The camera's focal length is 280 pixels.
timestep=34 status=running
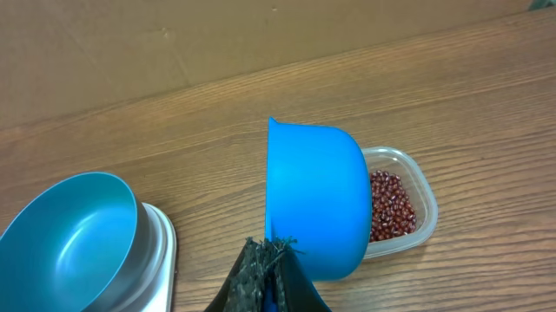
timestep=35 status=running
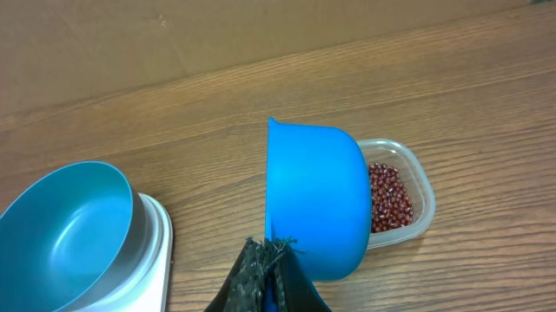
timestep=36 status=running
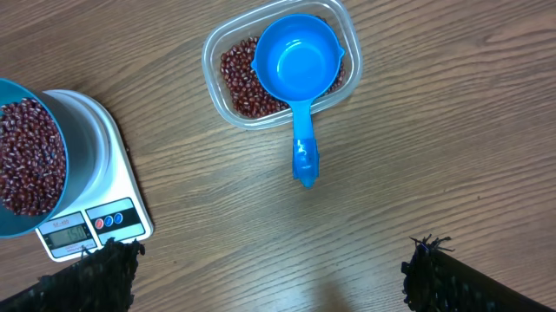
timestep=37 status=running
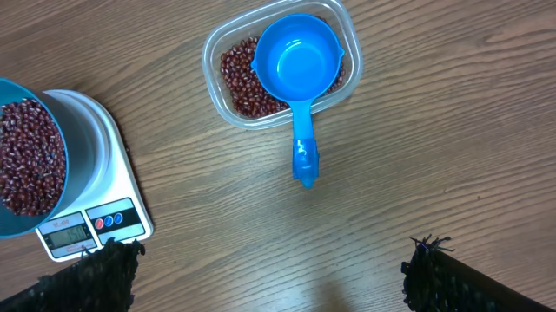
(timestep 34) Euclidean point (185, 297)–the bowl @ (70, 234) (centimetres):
17.3
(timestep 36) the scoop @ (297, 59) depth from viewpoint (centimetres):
32.4
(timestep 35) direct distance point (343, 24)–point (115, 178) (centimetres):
44.3
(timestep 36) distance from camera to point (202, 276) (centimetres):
39.2
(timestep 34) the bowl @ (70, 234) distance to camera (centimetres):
36.2
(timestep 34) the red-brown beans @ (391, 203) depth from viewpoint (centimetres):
31.5
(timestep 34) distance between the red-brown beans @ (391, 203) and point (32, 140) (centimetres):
66.4
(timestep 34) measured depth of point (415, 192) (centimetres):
30.6
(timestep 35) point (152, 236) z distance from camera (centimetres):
33.8
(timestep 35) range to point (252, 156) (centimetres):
42.7
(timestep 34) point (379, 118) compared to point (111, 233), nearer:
point (111, 233)
